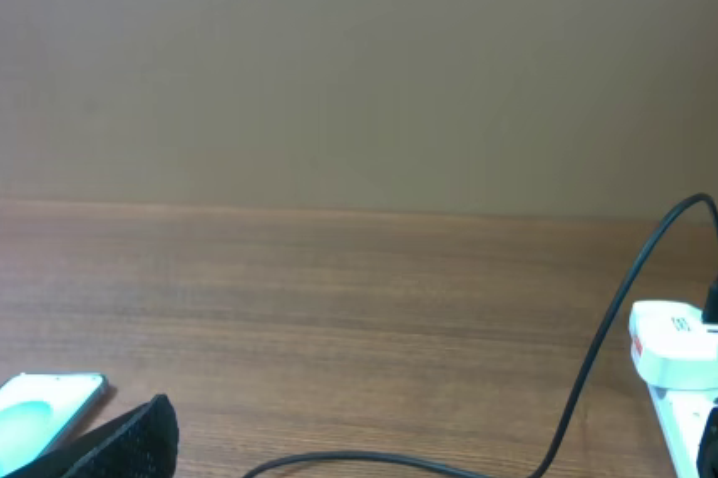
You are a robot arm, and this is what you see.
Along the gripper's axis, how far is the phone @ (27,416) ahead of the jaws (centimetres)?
about 18.4 centimetres
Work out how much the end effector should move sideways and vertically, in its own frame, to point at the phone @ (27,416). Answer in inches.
10.2 inches left; 6.8 inches down
